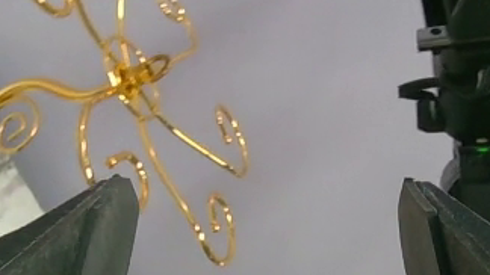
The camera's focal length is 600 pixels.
Tell me how far the end effector's fingertips are from the gold rack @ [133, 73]. Give it in cm. Answer: 23.8
